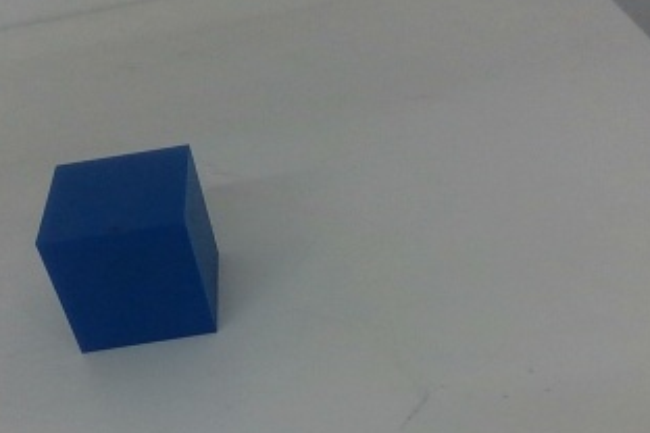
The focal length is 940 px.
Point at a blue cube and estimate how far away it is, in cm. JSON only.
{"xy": [123, 242], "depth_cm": 31.3}
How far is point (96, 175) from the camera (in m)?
0.339
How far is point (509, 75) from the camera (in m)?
0.460
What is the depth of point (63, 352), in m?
0.350
